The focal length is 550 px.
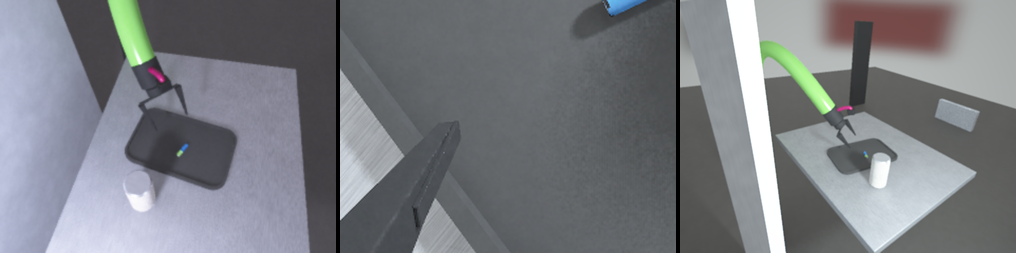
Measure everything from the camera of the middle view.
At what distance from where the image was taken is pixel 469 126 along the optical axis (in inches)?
8.64

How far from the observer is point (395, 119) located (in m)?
0.220

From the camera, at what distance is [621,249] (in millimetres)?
196

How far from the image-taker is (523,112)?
21.3 centimetres
